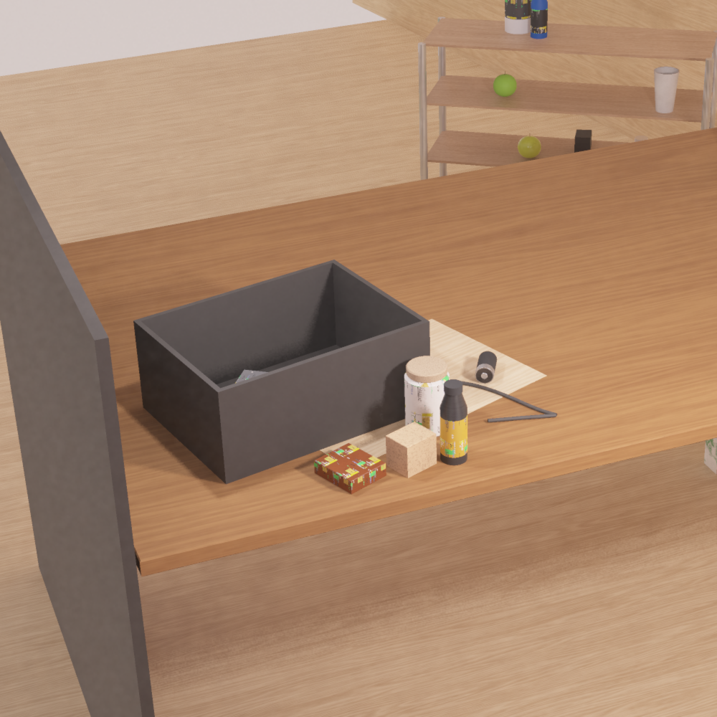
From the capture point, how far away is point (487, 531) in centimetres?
387.6

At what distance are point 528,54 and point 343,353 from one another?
4086mm

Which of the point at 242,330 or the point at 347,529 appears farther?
the point at 347,529

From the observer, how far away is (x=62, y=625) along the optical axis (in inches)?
139.86

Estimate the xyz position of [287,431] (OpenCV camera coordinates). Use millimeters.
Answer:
(-114, 118, 2652)

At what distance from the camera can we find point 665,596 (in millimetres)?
3633

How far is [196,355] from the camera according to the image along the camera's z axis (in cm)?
285.6

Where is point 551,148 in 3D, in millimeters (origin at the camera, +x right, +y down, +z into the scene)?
(545, -594, 4628)

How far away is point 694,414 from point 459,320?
0.526m

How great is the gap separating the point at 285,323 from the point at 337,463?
15.81 inches

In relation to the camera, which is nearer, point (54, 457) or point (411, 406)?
point (411, 406)

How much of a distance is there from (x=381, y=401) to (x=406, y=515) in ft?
4.102

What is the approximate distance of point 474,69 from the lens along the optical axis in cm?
678.4

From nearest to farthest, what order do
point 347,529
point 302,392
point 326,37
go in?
point 302,392
point 347,529
point 326,37

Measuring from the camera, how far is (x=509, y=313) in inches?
122.54

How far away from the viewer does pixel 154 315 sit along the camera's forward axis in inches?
109.53

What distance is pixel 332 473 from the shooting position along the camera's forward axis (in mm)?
2606
